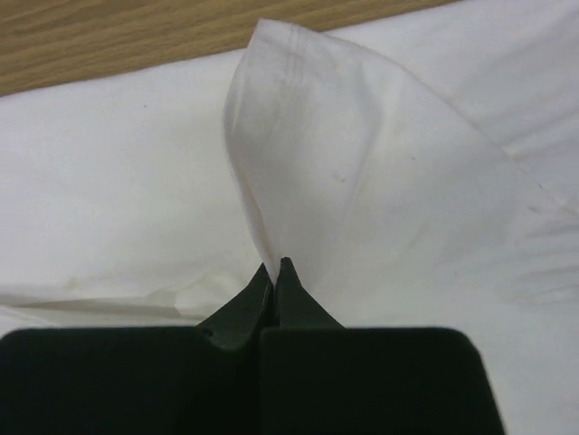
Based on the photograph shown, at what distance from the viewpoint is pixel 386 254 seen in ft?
0.592

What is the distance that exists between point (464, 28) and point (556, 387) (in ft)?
0.642

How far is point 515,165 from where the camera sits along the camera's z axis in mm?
172

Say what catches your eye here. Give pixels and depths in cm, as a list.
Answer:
- cream fabric (363, 164): 17.0 cm

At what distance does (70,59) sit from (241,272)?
153 mm

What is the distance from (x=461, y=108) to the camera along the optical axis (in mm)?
172

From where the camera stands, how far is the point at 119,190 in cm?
20.4

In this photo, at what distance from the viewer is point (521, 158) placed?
0.173 metres

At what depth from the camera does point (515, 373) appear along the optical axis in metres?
0.197

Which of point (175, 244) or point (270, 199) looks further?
point (175, 244)

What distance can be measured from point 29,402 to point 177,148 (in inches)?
7.03

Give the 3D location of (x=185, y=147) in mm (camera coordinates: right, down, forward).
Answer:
(-59, -40, 195)

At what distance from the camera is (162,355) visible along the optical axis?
3.3cm

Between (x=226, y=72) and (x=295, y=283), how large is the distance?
0.408ft

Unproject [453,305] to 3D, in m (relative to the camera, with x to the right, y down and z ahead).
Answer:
(0.086, 0.046, 0.188)

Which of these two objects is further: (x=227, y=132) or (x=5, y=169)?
(x=5, y=169)

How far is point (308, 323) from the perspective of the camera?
8.1 cm

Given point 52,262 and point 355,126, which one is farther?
point 52,262
